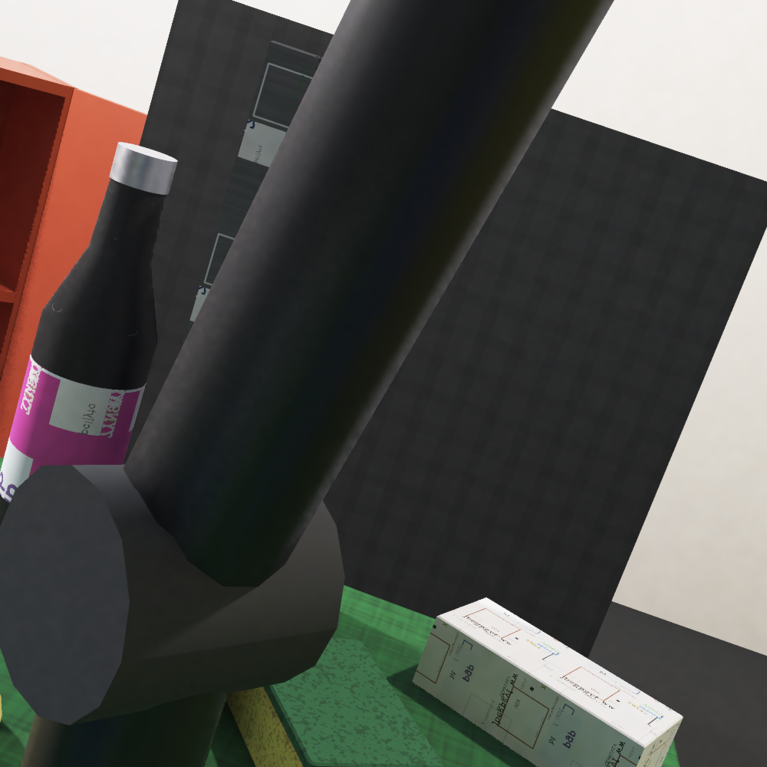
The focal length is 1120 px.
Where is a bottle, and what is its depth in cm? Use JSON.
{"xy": [95, 334], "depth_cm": 55.2}
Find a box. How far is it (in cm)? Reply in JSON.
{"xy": [540, 693], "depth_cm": 57.6}
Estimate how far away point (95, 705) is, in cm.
30.2
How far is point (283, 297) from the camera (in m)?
0.28
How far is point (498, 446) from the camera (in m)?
1.02
